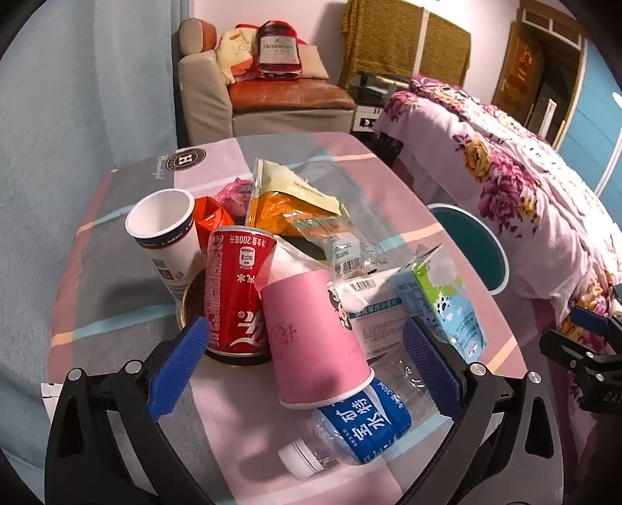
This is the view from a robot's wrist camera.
Taking the white paper cup at (166, 233) as the reference, the small table at (128, 311) is farther away by 5.9 centimeters.
In the real scene, the white paper cup at (166, 233) and the blue milk carton at (447, 303) are separated by 23.1 centimeters, point to point.
The camera's distance to the upturned pink paper cup at (315, 334) comes out to 14.3 centimeters.
The red soda can at (233, 295) has a depth from the camera of 16.0 centimeters.
The camera is separated from the blue milk carton at (447, 303) by 17.8 centimeters.
The depth at the teal waste bin at (470, 241) is 47.1 centimeters.
Between the sofa at (271, 97) and the spot at (495, 360), the nearer to the camera turns out to be the spot at (495, 360).
